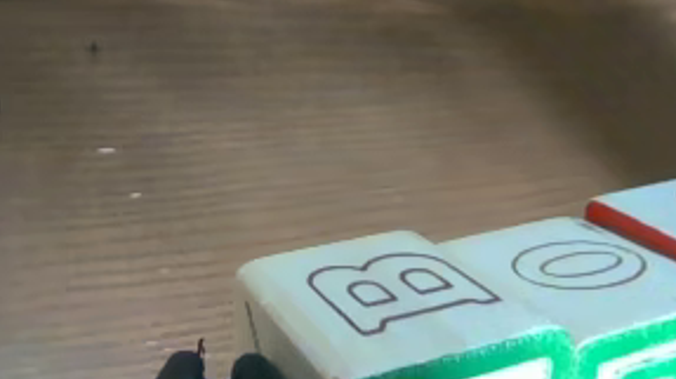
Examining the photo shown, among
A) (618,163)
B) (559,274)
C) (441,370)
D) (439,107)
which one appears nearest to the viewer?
(441,370)

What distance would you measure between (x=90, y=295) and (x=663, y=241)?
0.578ft

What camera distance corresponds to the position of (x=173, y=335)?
252mm

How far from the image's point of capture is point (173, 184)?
0.848ft

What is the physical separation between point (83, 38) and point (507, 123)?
0.189m

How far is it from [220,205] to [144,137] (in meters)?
0.036

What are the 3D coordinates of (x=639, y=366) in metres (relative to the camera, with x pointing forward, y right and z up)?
(0.097, 0.034, -0.020)

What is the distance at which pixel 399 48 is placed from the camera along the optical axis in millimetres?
320

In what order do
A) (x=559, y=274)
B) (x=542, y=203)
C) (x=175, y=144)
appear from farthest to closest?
1. (x=542, y=203)
2. (x=175, y=144)
3. (x=559, y=274)

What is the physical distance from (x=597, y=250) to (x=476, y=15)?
0.820 feet

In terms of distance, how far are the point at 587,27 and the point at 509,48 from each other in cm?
5.5

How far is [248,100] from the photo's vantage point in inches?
10.96

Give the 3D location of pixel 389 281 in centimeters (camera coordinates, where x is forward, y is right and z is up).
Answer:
(9.8, 0.6, -1.1)

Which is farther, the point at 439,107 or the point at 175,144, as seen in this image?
the point at 439,107

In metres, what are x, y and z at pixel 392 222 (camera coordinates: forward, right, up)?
(0.306, 0.020, -0.012)

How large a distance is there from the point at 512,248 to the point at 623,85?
1.003ft

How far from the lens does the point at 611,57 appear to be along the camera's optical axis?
1.285 feet

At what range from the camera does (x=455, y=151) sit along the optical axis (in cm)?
32.9

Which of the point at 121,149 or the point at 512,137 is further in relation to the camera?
the point at 512,137

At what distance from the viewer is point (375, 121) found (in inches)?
12.17

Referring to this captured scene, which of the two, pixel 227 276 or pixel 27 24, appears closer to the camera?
pixel 27 24

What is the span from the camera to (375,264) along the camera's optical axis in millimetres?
102

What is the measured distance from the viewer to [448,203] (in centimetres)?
32.3
